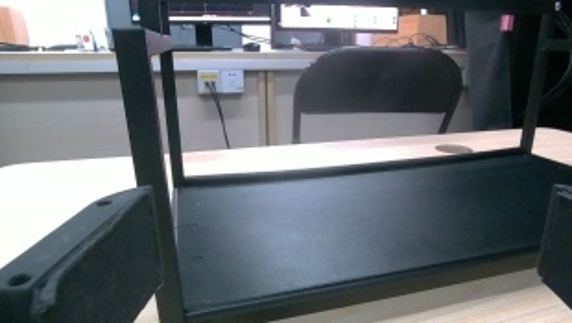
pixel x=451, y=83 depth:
103.8 cm
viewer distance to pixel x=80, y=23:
317.8 cm
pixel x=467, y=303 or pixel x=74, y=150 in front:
pixel x=467, y=303
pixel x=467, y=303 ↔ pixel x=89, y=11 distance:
356.8 cm
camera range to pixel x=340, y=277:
22.3 cm
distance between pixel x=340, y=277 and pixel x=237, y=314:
6.1 cm
